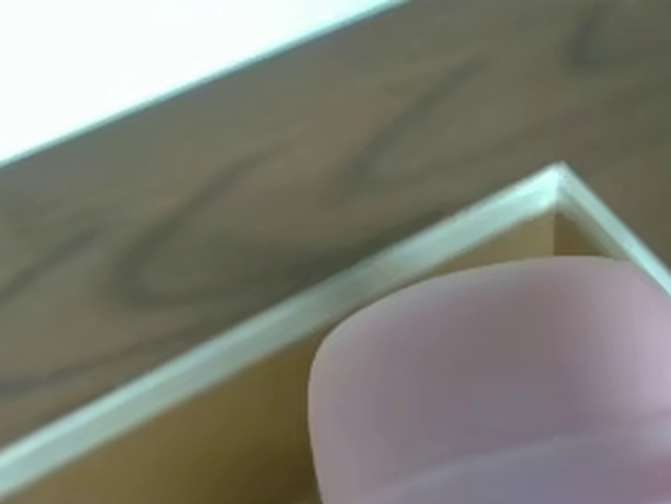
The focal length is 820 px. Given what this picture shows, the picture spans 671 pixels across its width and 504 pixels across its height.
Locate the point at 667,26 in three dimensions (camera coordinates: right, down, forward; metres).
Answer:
(0.169, -0.115, 0.400)

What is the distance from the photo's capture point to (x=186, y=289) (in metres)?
0.355

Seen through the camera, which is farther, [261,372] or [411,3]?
[411,3]

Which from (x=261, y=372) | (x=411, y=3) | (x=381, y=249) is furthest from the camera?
(x=411, y=3)

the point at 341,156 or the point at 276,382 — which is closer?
the point at 276,382

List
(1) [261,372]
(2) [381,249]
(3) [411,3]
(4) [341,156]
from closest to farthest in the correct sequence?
(1) [261,372] → (2) [381,249] → (4) [341,156] → (3) [411,3]

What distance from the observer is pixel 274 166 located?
388 millimetres

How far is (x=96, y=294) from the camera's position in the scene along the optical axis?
0.362 metres

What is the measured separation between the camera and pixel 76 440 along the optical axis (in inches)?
8.20

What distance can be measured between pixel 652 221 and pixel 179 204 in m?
0.209

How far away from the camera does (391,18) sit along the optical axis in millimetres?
437

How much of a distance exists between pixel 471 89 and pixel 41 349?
223 millimetres

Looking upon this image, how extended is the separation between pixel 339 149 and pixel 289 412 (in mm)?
176

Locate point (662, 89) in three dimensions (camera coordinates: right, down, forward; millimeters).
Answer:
(156, -78, 374)

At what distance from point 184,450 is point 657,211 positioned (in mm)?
218

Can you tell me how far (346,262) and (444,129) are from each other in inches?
3.35

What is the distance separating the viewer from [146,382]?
0.213 metres

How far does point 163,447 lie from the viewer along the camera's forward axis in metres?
0.223

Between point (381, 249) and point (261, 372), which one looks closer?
point (261, 372)

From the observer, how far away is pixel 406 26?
433 millimetres

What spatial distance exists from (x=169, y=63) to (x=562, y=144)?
193 mm

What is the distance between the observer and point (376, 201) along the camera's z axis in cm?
36.4

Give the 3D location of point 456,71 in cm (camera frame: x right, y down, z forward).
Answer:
(6.1, -8.9, 40.6)
